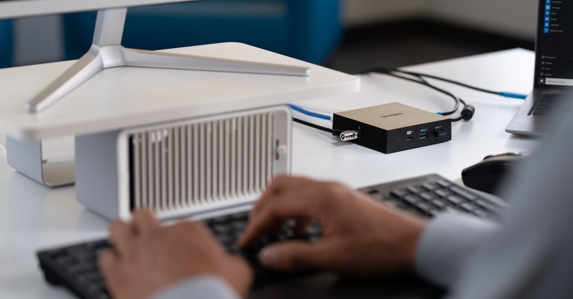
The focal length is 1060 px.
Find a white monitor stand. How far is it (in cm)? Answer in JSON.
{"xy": [112, 58], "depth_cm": 108.5}
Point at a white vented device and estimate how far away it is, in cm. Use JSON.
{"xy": [184, 164], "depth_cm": 98.5}
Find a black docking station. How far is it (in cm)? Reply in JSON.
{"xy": [394, 127], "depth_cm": 120.0}
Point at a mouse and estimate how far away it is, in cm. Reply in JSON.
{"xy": [492, 171], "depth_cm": 105.2}
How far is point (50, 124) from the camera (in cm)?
89.9
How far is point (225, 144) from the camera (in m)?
1.002
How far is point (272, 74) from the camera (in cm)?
106.9
